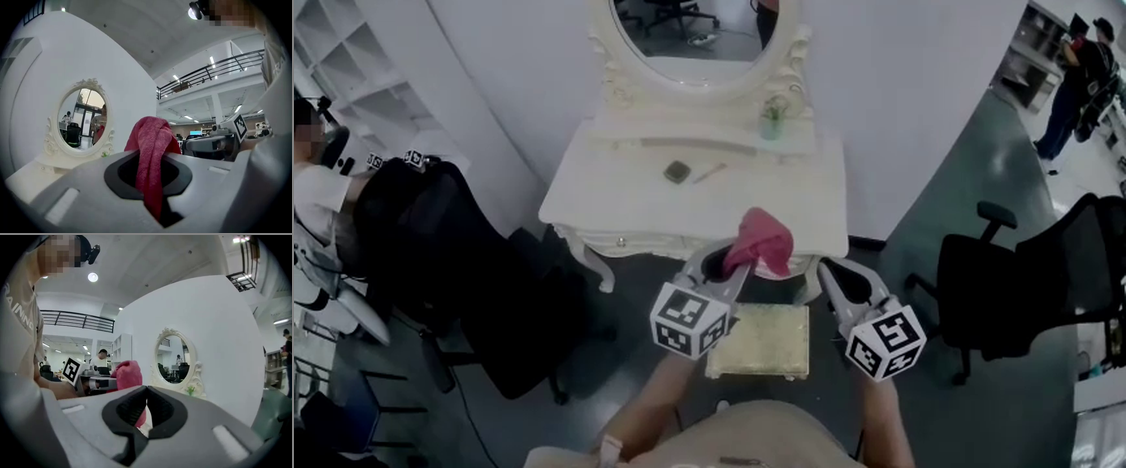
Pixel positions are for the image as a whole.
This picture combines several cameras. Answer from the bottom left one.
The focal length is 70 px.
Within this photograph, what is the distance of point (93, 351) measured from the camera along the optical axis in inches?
110.07

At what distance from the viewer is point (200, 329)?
0.584 m

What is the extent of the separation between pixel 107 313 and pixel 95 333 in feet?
6.171

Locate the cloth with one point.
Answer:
(129, 374)

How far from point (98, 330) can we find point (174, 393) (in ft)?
13.123

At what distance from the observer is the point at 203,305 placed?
1.779 feet

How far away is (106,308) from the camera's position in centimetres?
392.5

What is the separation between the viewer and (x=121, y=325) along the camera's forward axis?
2.535m

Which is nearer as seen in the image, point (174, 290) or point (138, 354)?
point (174, 290)

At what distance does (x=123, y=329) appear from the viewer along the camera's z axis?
2.251m

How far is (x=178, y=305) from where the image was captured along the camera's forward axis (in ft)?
2.547

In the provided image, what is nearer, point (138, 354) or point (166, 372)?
point (166, 372)

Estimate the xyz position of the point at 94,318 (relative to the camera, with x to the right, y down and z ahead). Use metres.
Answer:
(-2.661, -1.728, 2.980)

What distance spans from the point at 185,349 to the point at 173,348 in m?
0.169

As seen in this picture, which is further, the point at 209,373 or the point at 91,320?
the point at 91,320

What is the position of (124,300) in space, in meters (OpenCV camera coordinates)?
(-1.549, -3.721, 4.233)

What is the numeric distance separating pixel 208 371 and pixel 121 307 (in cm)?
561.2

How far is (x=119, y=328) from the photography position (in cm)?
270.8
